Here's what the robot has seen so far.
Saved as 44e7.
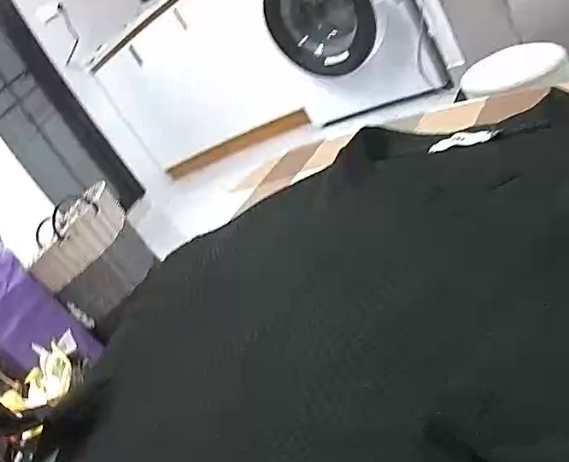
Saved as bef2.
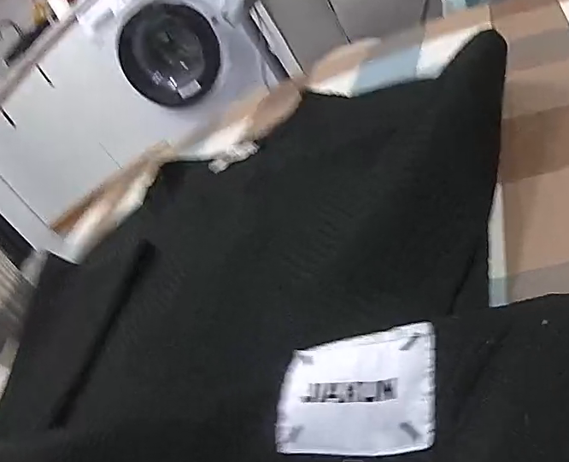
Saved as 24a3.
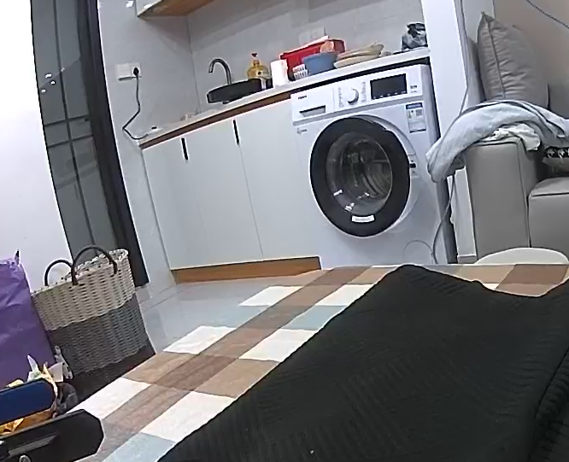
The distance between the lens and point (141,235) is eleven feet.
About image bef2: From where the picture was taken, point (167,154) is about two feet away.
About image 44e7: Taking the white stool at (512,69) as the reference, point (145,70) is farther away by five feet.
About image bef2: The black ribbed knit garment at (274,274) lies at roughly one foot from the camera.
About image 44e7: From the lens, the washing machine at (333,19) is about six feet away.
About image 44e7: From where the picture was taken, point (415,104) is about six feet away.
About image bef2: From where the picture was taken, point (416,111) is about one foot away.
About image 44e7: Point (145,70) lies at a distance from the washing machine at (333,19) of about four feet.
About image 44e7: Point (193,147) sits ten feet from the camera.
